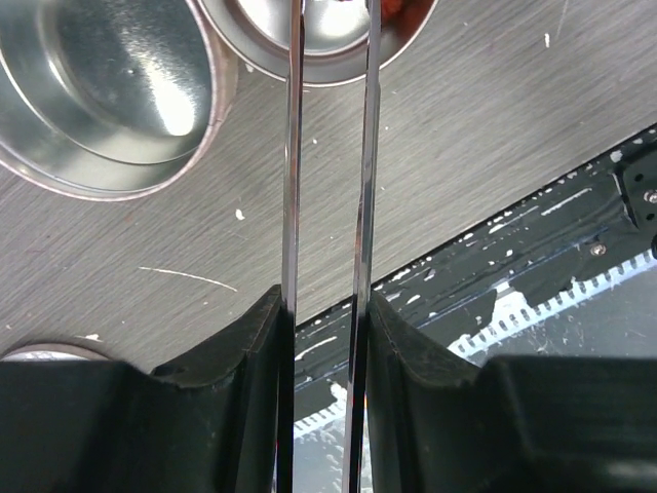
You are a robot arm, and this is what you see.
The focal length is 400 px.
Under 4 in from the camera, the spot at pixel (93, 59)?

no

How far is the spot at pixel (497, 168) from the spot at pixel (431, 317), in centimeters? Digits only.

14.4

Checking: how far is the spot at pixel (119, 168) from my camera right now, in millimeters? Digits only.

263

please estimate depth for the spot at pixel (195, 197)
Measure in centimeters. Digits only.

29.4

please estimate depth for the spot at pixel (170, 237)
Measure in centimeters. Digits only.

31.1

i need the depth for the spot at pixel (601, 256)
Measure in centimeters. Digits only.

33.7

